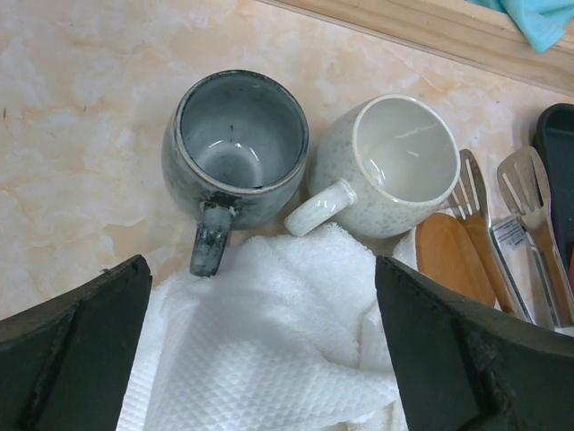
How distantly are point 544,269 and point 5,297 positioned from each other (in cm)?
43.3

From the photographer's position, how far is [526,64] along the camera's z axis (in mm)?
395

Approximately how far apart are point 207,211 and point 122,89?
15.5 centimetres

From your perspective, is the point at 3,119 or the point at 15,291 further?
the point at 3,119

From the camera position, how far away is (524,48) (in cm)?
37.5

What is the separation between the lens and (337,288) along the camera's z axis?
23.7 cm

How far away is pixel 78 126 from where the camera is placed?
0.936 feet

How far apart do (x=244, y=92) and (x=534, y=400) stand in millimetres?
229

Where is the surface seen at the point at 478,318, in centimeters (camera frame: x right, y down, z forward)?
(4.3, 2.3, 9.0)

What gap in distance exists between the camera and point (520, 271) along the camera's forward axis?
357 mm

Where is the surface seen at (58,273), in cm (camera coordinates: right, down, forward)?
(-15.7, 4.0, 25.6)

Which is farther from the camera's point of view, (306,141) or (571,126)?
(571,126)

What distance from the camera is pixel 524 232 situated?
0.365m

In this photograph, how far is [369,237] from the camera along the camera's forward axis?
0.280 metres

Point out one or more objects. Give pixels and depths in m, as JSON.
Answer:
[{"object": "grey mug", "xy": [237, 145], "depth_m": 0.305}, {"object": "white towel", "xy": [271, 360], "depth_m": 0.182}, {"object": "white mug", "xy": [395, 162], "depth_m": 0.310}]

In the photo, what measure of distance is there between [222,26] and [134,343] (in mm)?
301

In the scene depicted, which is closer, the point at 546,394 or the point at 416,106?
the point at 546,394

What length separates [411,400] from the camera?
118 mm
